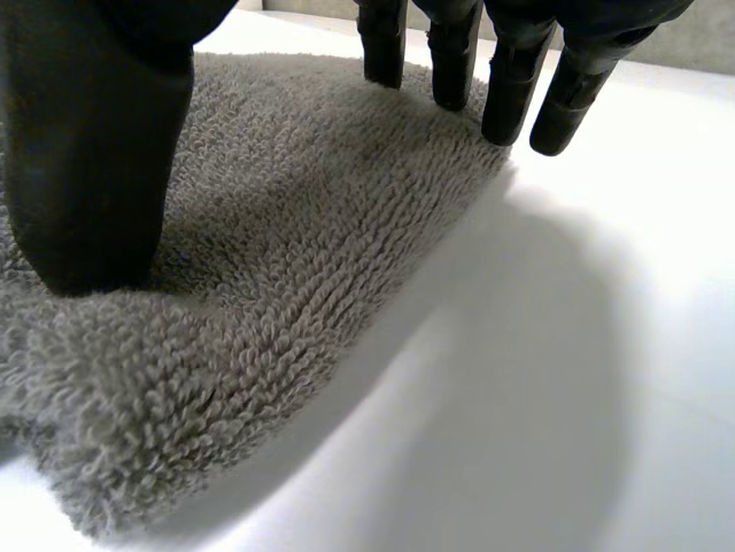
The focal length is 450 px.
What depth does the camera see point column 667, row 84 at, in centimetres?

46.4 cm

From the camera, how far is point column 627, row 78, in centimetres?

47.8 cm

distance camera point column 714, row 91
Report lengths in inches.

17.6 in

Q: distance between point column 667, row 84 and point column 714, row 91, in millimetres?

42 mm

